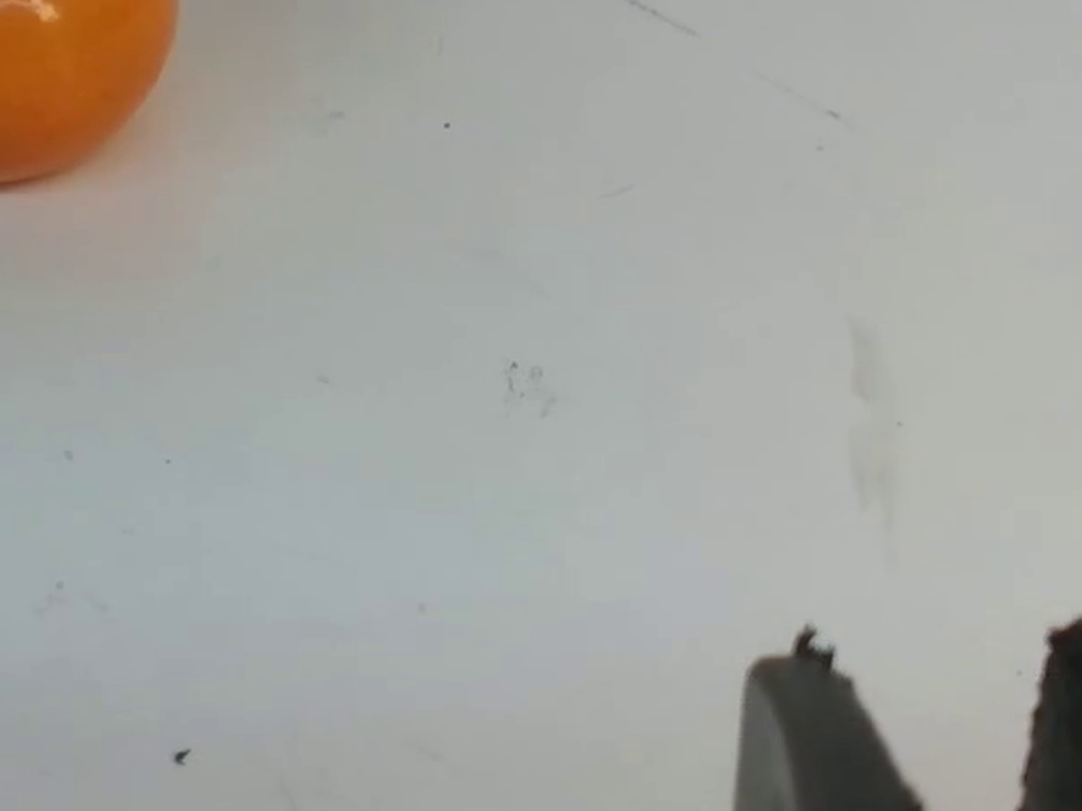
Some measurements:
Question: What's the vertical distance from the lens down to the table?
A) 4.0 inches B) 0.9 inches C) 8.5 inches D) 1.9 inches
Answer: C

